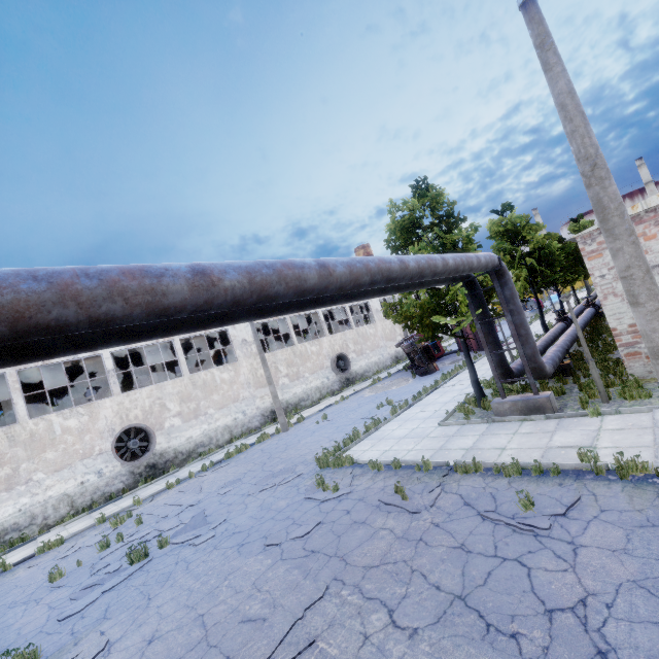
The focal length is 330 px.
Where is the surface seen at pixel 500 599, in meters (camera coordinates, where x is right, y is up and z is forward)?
(2.35, -3.71, 4.52)

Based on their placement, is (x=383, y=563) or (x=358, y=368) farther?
(x=358, y=368)

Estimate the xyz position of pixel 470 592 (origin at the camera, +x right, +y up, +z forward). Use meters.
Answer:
(2.04, -3.83, 4.79)

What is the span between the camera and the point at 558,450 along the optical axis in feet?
25.9

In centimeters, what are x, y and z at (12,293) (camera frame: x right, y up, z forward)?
(-234, 26, 243)

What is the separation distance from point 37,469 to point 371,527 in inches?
702

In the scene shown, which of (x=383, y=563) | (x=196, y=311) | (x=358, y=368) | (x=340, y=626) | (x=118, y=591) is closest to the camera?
(x=196, y=311)

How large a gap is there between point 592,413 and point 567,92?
7867mm

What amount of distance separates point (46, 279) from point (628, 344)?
14.3m

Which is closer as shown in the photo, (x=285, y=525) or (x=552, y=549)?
(x=552, y=549)

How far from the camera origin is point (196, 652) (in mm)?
5367

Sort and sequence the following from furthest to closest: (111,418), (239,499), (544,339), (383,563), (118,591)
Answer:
1. (111,418)
2. (544,339)
3. (239,499)
4. (118,591)
5. (383,563)

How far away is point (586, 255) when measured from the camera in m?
10.9

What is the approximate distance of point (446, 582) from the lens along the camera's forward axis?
16.8 feet

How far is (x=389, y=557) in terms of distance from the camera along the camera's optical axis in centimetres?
610

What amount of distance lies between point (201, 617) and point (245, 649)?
165 centimetres

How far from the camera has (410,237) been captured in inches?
521

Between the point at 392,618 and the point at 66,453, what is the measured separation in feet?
62.7

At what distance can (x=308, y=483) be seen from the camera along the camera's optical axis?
11.0 meters

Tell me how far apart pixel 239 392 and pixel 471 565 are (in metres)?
21.0

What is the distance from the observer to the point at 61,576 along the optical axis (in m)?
9.91

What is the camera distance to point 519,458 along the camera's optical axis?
8102 millimetres

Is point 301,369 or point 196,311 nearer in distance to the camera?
point 196,311
